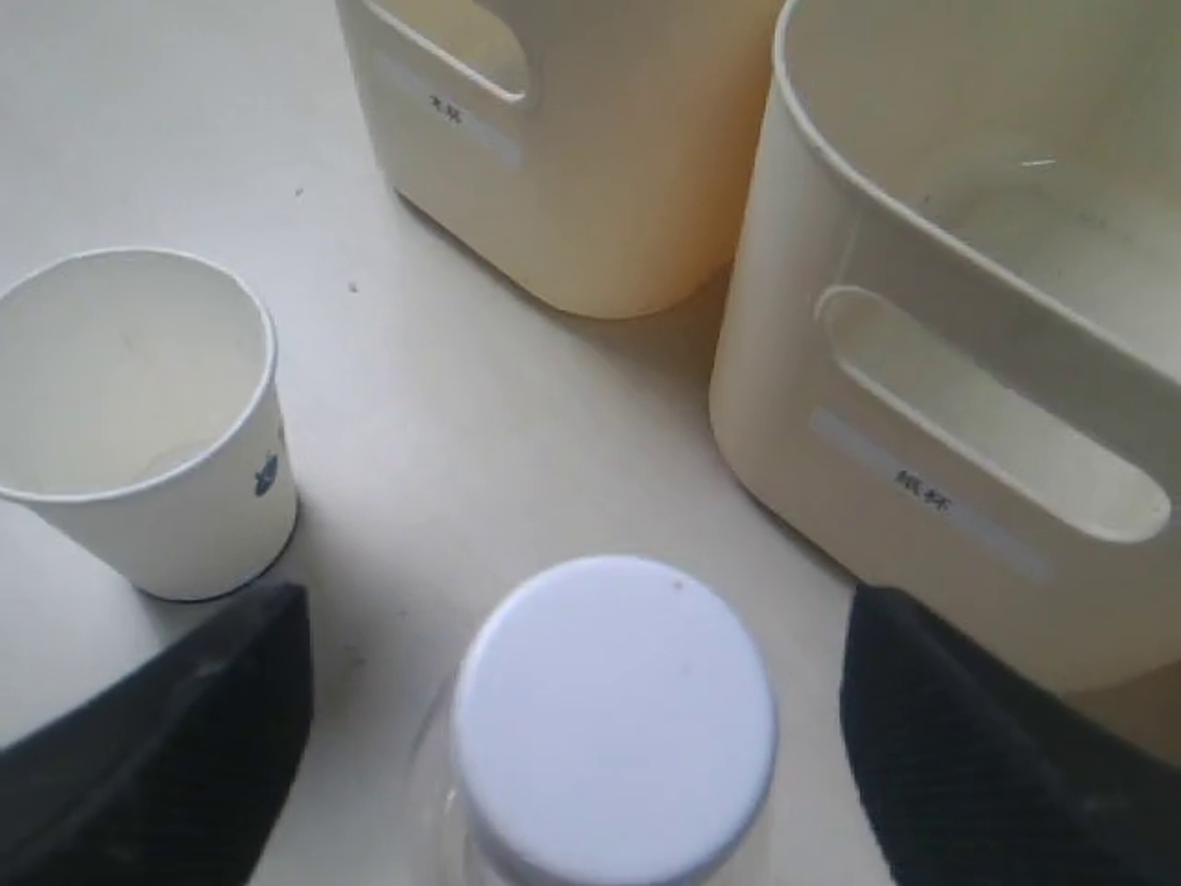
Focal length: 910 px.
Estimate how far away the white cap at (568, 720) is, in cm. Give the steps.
Real size ~ 3.8 cm
Edge pixels: (449, 720), (775, 720)
Size in pixels = 775 - 449 = 326 px
Depth = focal length * real size / size in pixels = 910 * 3.8 / 326 = 10.6 cm
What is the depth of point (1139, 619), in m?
0.209
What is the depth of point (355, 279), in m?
0.343
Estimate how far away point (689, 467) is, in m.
0.304
